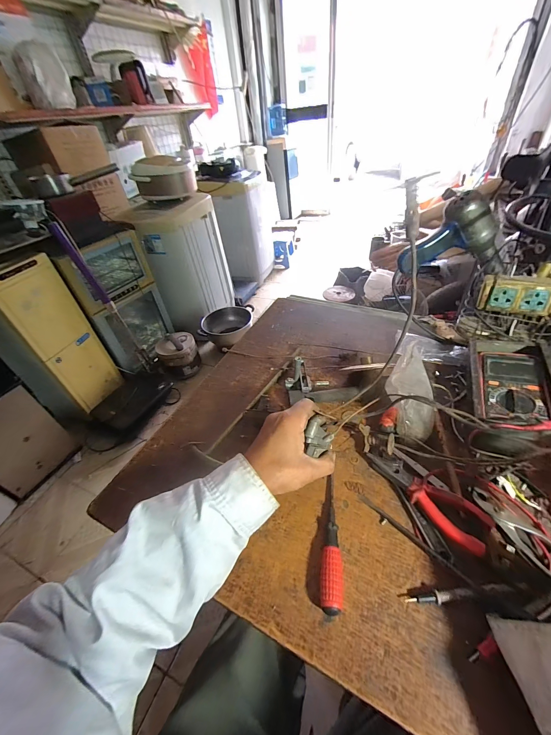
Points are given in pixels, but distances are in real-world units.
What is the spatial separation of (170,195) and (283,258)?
4.100ft

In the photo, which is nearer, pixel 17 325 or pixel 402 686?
pixel 402 686

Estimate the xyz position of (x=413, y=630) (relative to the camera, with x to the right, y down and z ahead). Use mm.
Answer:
(134, 256, 281)

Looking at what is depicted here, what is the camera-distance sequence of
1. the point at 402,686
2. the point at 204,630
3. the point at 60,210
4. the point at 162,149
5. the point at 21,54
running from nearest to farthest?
the point at 402,686 < the point at 204,630 < the point at 60,210 < the point at 21,54 < the point at 162,149

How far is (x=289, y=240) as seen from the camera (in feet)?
8.860

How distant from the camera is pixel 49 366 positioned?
1104 millimetres

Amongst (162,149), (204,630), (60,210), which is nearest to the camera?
(204,630)

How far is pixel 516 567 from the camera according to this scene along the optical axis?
0.301 meters

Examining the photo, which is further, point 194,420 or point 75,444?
point 75,444

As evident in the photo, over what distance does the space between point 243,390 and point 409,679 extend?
0.400m

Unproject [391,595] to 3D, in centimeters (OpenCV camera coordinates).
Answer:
(12.0, 23.8, 30.1)

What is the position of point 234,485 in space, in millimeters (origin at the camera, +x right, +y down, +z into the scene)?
(-42, 121, 295)

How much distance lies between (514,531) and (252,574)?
11.93 inches

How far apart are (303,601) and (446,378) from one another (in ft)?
1.337

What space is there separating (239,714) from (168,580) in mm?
338

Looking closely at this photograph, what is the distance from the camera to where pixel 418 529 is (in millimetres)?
340

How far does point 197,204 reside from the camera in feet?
5.201

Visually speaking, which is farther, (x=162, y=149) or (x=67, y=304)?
(x=162, y=149)

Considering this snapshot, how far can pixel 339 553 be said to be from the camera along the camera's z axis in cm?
31.7

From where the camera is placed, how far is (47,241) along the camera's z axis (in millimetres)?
1030

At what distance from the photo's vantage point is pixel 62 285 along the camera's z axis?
3.577ft

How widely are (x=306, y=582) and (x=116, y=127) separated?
2.362 m

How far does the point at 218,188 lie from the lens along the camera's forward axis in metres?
1.938
